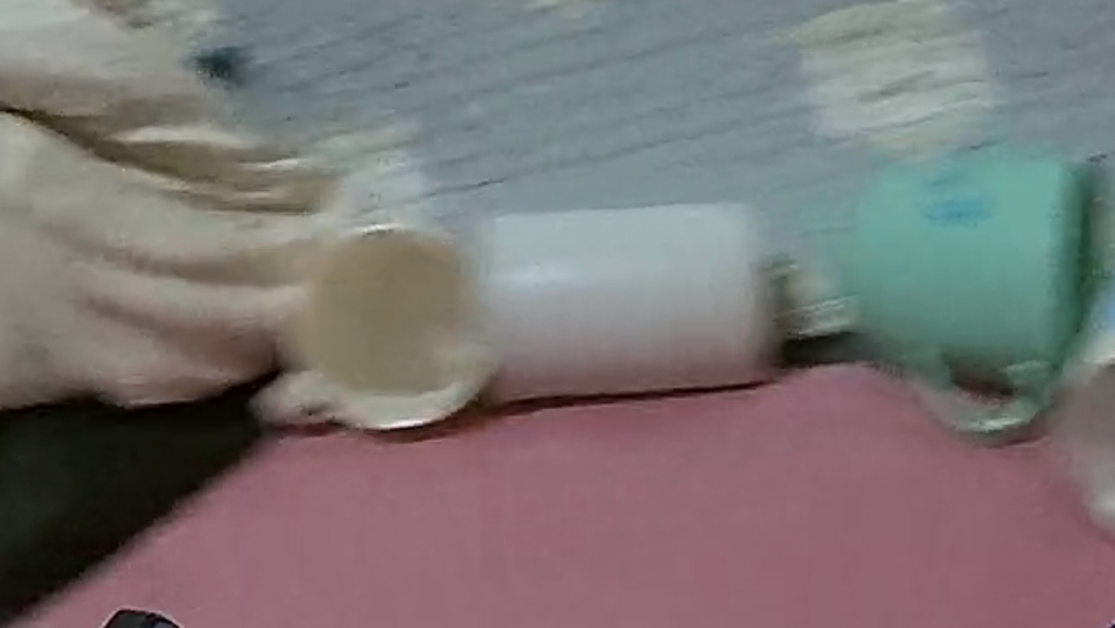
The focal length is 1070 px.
Input: Measuring sideways from the green mug, which edge of the frame, left or right, could a ruler reach in the shortest distance?
Output: right
Input: A list of the two items meant to run from left to right was accidentally written right to left. Which item heads that mistaken list, the white cup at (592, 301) or the green mug?
Output: the green mug
